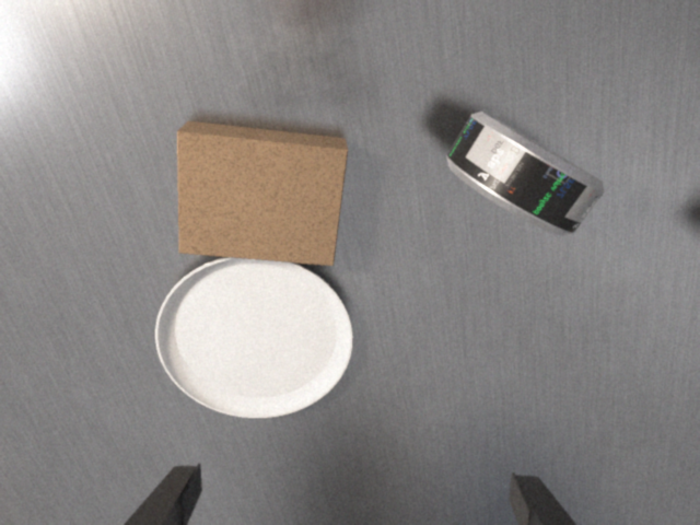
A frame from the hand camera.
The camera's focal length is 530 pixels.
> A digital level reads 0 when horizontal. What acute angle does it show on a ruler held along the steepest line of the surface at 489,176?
About 45 degrees.
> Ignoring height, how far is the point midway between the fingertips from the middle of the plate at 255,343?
About 4.8 inches.
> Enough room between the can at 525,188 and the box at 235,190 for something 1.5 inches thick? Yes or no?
Yes.
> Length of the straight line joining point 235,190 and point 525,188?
About 6.4 inches.
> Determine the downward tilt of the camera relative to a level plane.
About 63 degrees.
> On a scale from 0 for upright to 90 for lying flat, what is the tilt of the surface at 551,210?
About 84 degrees.
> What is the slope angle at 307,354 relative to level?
About 0 degrees.
